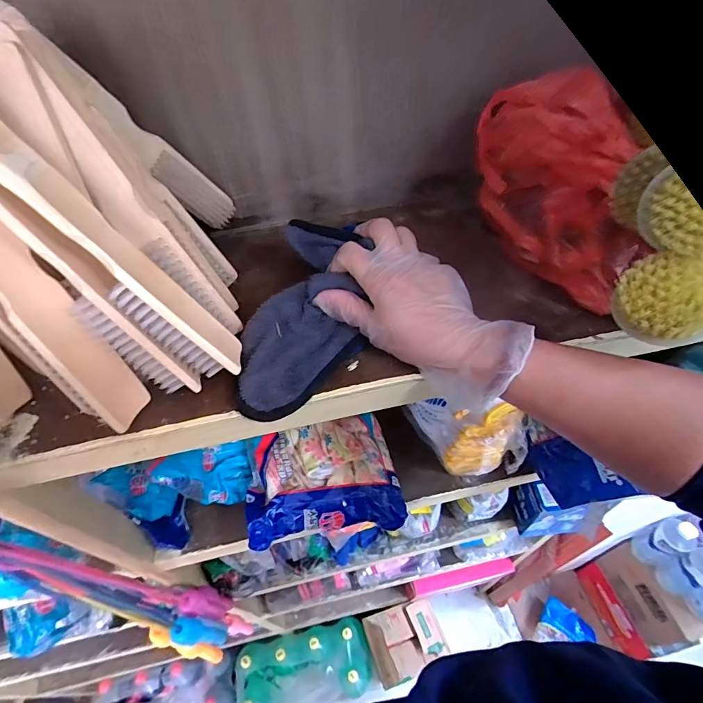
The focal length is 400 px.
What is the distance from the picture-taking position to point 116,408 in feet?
0.912

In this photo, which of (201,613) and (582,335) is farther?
(201,613)

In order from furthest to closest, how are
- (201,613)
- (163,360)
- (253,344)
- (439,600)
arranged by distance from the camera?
(439,600), (201,613), (253,344), (163,360)

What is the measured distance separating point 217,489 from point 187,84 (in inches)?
17.86

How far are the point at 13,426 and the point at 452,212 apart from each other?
441 mm

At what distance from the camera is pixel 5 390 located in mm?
294

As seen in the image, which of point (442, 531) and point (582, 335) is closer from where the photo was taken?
point (582, 335)

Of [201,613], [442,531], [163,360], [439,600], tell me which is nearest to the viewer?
[163,360]

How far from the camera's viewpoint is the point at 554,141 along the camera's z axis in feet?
1.112

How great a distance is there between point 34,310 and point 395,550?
0.741 metres

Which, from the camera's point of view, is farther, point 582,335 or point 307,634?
point 307,634

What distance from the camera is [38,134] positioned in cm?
22.3

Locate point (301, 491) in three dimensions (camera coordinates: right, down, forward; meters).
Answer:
(-0.062, 0.172, 0.490)

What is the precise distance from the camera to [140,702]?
126.5 centimetres

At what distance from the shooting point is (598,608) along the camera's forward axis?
1511 millimetres

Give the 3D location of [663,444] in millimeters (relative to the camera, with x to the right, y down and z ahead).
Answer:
(187, 56, 238)

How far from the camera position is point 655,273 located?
248mm

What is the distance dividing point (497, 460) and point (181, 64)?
1.736 ft

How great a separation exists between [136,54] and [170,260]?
0.618 ft

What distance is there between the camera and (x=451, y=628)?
1.514 meters

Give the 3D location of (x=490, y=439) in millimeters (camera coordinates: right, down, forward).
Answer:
(165, 105, 474)

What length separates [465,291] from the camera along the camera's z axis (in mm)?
318

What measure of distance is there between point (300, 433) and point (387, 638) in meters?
1.107
